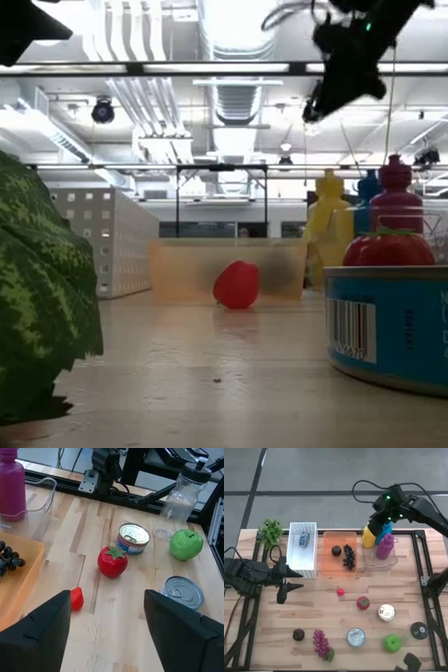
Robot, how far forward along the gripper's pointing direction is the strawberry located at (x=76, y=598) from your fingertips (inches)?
8.9
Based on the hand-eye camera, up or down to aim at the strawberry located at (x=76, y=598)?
down
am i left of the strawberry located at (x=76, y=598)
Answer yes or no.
no
